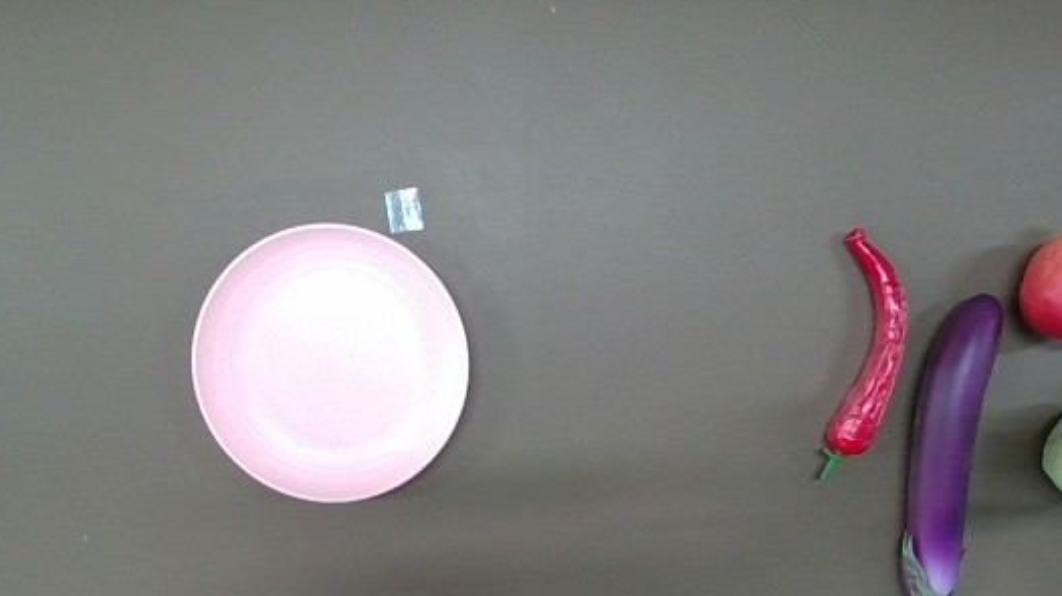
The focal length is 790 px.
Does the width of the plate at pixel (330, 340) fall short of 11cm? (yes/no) No
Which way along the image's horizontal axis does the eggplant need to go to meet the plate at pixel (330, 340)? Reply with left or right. Left
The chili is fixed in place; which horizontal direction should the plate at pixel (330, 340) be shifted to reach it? Right
